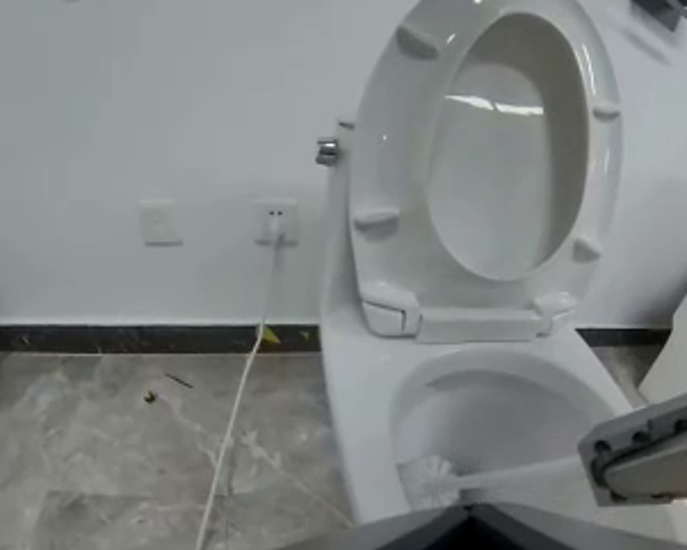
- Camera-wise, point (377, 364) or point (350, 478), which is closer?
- Point (350, 478).
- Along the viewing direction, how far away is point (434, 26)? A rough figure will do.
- Approximately 32 cm.
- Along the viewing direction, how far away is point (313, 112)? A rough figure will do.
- Approximately 66 cm.
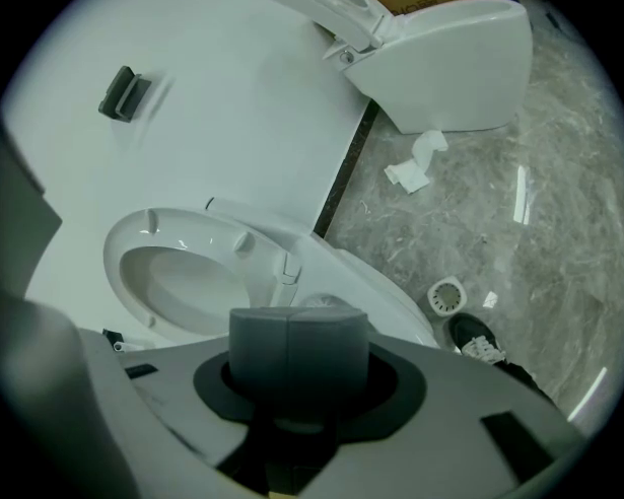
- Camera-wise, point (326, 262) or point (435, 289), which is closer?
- Point (326, 262).
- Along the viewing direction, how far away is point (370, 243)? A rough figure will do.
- Approximately 64 cm.
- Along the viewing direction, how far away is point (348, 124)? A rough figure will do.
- Approximately 66 cm.
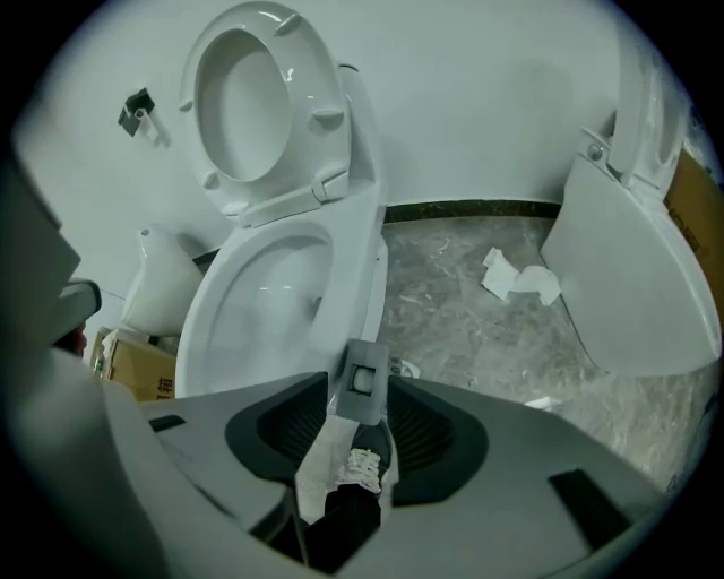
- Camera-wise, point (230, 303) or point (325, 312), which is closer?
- Point (325, 312).
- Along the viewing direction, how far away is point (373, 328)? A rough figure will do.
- Approximately 52 cm.
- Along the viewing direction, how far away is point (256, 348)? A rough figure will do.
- Approximately 34 cm.
